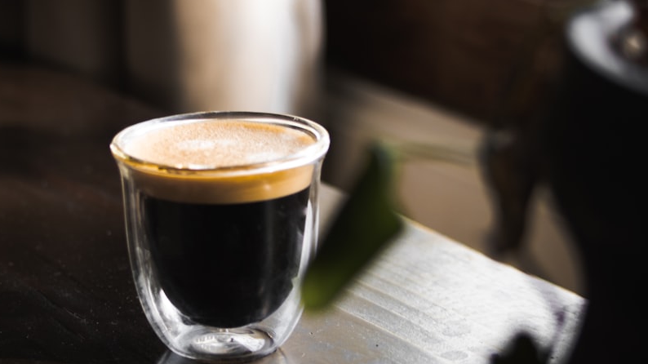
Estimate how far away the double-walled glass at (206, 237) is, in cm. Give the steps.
Opposite edges: (220, 111), (218, 362)
Real size ≈ 7.7 cm
Size in pixels = √((220 − 218)² + (362 − 111)²) = 251 px
Focal length ≈ 2120 px
Distance from the camera = focal length × real size ÷ size in pixels = 2120 × 7.7 ÷ 251 = 65.0 cm
